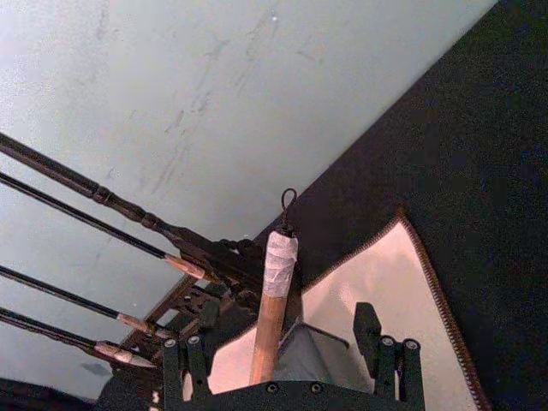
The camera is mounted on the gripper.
hey which is further back, the spot at (x=75, y=42) or the spot at (x=63, y=241)
The spot at (x=63, y=241)
Distance of the spot at (x=86, y=24) from the lens in cm?
32.8 centimetres
what is distance between the spot at (x=63, y=241) and the spot at (x=449, y=377)
Measure in cm.
55.6 centimetres
Estimate, in the real 3D scene, the distance from the spot at (x=395, y=279) to the spot at (x=75, y=42). Measure in cm.
37.5 centimetres
Which of these two is further from the camera: the spot at (x=449, y=377), the spot at (x=528, y=123)?
The spot at (x=528, y=123)
Given the spot at (x=395, y=279) and the spot at (x=488, y=252), return the one closer to the camera.
The spot at (x=488, y=252)
Find the real distance, not the image one, between the spot at (x=488, y=252) and the spot at (x=86, y=24). Measure in cm.
39.6 centimetres
